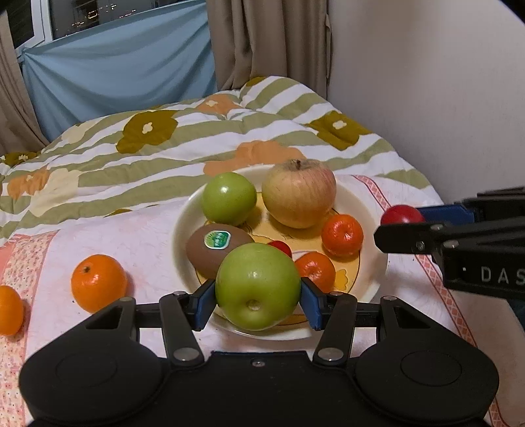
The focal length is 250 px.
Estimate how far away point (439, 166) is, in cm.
70.2
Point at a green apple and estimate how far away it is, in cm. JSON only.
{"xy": [258, 283], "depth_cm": 12.8}
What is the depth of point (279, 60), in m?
1.016
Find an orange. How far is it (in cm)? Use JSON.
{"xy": [99, 280], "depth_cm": 17.5}
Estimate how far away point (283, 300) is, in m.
0.130
